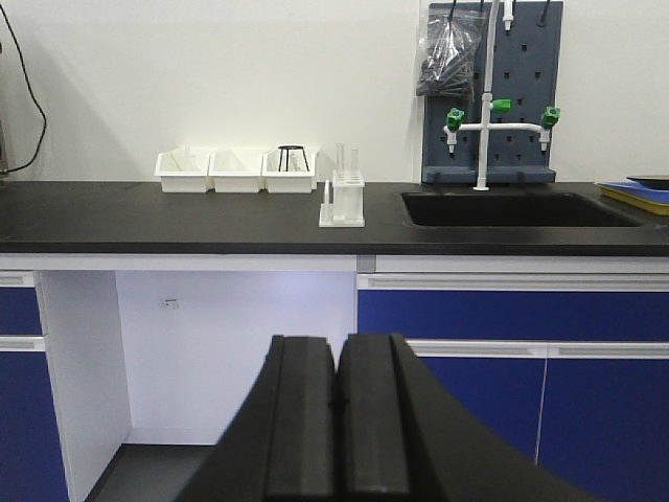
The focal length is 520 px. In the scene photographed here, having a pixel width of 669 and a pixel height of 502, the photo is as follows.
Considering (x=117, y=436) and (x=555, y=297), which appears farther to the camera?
(x=117, y=436)

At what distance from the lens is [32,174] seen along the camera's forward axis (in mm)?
1776

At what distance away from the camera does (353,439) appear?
0.272 feet

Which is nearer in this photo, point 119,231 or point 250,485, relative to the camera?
point 250,485

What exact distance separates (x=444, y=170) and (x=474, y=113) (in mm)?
202

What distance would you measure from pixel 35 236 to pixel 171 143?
0.726 meters

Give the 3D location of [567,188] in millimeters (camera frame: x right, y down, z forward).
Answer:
(709, -138, 1582)

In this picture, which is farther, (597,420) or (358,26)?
(358,26)

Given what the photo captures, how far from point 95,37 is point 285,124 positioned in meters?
0.653

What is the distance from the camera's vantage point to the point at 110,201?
56.11 inches

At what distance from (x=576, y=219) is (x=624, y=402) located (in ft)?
1.683

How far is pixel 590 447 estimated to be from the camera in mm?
1104

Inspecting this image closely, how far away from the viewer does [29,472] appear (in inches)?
46.83

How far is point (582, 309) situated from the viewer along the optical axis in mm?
1032

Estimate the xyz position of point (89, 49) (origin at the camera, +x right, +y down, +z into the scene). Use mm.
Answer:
(-774, -587, 1664)

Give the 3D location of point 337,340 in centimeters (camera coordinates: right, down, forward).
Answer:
(1.1, 29.4, 143.5)

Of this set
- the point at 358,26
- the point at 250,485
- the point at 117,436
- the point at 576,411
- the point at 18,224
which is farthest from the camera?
the point at 358,26

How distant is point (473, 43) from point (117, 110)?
1.143 metres

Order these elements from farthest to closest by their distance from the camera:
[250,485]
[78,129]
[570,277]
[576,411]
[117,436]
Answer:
[78,129], [117,436], [576,411], [570,277], [250,485]

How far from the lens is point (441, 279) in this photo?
1.029 metres

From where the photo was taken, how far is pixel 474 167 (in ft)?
5.409

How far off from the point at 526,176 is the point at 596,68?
0.402 m

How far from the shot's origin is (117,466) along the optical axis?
1441 mm
